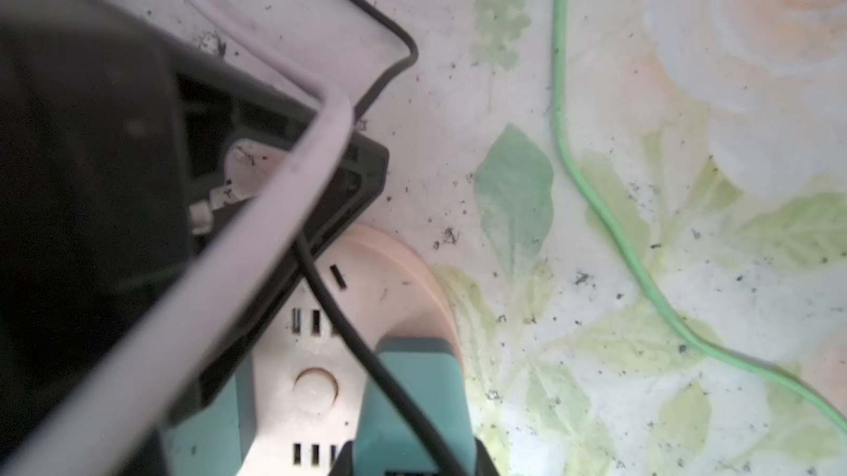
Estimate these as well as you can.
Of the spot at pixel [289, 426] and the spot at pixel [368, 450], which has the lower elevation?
the spot at pixel [289, 426]
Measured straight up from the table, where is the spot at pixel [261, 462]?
28 millimetres
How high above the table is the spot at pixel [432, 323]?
28 millimetres
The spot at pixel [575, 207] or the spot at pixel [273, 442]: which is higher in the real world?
the spot at pixel [273, 442]
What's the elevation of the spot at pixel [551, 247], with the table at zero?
0 millimetres
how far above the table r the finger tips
54 millimetres
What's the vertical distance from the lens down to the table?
137 millimetres
